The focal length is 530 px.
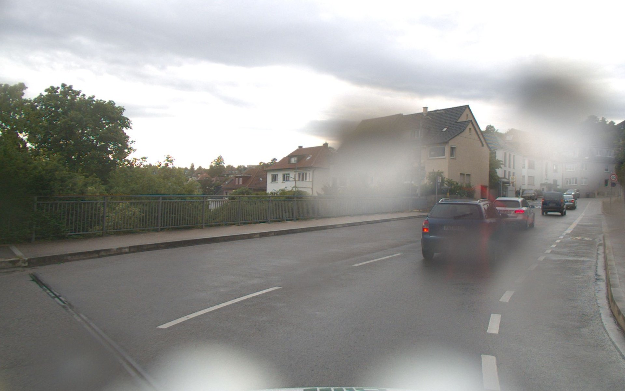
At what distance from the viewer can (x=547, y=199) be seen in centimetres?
4163

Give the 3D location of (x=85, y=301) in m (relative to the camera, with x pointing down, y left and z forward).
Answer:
(1.45, 3.23, 7.30)

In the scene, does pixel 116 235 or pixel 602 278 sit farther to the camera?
pixel 116 235

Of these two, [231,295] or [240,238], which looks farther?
[240,238]

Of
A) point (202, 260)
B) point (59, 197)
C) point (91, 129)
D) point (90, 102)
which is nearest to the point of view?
point (202, 260)

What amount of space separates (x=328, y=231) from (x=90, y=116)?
71.4ft

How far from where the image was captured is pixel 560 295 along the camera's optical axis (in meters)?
8.39

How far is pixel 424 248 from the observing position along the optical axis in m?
12.0

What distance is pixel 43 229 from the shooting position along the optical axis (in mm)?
14181

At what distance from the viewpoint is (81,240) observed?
1456 centimetres

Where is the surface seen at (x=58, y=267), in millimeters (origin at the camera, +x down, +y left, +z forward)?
(1467, 5294, 10735)

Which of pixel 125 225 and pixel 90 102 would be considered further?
pixel 90 102

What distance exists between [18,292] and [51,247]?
5.68 metres

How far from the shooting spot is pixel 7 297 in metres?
7.43

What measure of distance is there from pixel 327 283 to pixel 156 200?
1277 cm

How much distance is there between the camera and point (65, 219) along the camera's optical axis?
48.5ft

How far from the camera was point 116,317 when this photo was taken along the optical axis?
6.28 metres

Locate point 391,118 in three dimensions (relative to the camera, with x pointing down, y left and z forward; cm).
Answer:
(-1037, -1087, 7751)

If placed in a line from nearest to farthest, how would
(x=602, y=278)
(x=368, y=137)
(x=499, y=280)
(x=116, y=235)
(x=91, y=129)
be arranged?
1. (x=499, y=280)
2. (x=602, y=278)
3. (x=116, y=235)
4. (x=91, y=129)
5. (x=368, y=137)

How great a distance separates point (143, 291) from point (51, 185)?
7.97 meters

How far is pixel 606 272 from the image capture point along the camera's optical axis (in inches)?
432

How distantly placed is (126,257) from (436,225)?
7.31 m

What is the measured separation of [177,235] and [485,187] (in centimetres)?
6055
